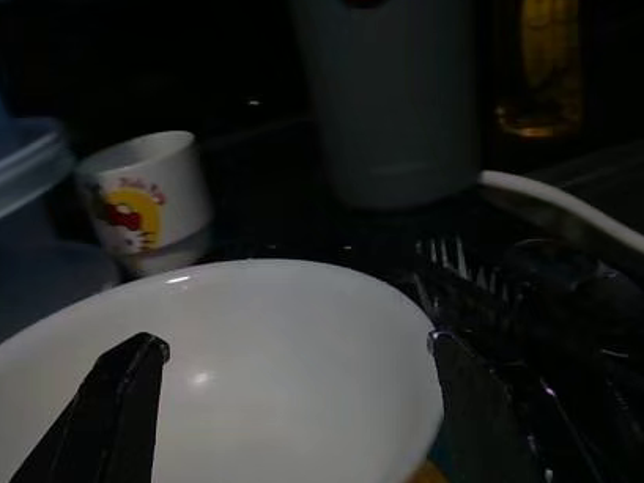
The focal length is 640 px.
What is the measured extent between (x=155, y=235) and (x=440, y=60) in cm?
20.5

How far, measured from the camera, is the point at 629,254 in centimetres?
47.3

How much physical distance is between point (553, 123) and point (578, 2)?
0.088 metres

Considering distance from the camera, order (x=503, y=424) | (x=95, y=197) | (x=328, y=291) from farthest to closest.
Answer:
(x=95, y=197) → (x=328, y=291) → (x=503, y=424)

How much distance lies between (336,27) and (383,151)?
0.272 feet

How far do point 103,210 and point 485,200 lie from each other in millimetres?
247

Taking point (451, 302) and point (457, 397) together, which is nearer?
point (457, 397)

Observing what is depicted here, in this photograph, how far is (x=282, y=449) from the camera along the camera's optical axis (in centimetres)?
22.2

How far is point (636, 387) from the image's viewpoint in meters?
0.238

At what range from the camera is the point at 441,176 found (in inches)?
17.12

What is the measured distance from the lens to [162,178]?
389 mm

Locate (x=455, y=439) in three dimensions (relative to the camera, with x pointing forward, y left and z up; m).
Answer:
(0.100, -0.020, -0.030)

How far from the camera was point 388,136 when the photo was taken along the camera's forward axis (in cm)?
41.8

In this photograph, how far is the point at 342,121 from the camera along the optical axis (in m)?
0.425

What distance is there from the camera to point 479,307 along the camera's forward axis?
286 mm

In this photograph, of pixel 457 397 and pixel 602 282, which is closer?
pixel 457 397

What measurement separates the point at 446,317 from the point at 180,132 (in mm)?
235

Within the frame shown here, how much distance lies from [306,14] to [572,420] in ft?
1.183

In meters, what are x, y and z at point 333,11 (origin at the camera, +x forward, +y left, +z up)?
(0.387, -0.006, 0.136)

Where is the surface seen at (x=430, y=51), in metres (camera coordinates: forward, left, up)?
(0.397, -0.064, 0.114)

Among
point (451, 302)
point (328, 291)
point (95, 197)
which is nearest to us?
point (328, 291)

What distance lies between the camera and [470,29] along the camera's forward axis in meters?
0.413

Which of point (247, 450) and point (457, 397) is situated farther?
point (247, 450)
